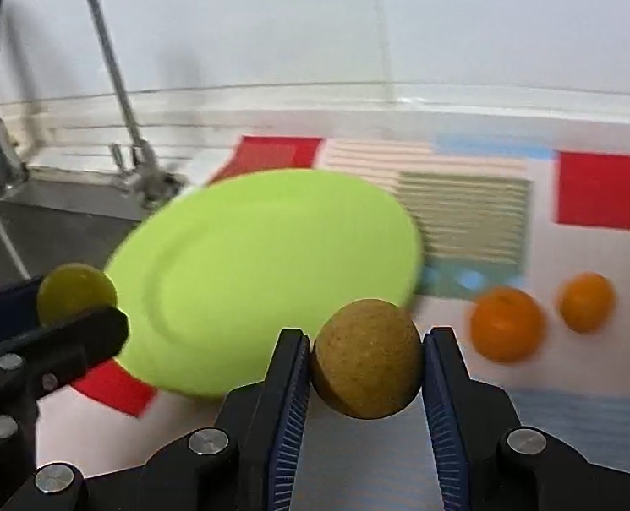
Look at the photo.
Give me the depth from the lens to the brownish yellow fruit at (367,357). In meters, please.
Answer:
I'd say 0.109 meters.
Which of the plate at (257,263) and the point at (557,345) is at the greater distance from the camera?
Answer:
My answer is the plate at (257,263).
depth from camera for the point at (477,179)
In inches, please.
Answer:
Estimated at 15.4 inches.
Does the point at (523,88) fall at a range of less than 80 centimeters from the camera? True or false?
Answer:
true
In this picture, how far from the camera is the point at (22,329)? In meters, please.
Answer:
The point at (22,329) sits about 0.165 meters away.
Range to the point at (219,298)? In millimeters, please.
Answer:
342 millimeters or so.
